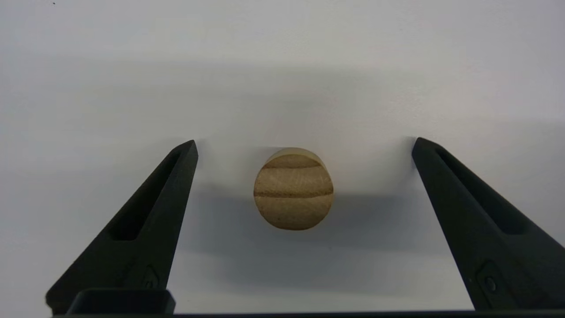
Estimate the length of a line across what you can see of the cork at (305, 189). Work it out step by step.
True size ≈ 3.1 cm
Endpoints: (254, 189), (333, 189)
Size in the image = 333 − 254 = 79 px
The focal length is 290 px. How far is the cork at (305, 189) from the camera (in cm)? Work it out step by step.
Depth = focal length × true size / size in the image = 290 × 3.1 / 79 = 11.4 cm
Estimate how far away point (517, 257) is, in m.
0.066
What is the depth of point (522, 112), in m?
0.119
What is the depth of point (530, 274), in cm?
6.2
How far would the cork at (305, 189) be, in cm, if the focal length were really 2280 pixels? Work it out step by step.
Depth = focal length × true size / size in the image = 2280 × 3.1 / 79 = 89.5 cm
